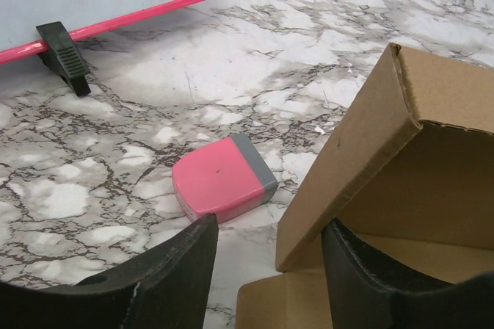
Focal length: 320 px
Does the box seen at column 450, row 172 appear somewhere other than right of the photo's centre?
No.
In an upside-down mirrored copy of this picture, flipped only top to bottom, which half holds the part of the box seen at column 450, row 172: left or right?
Right.
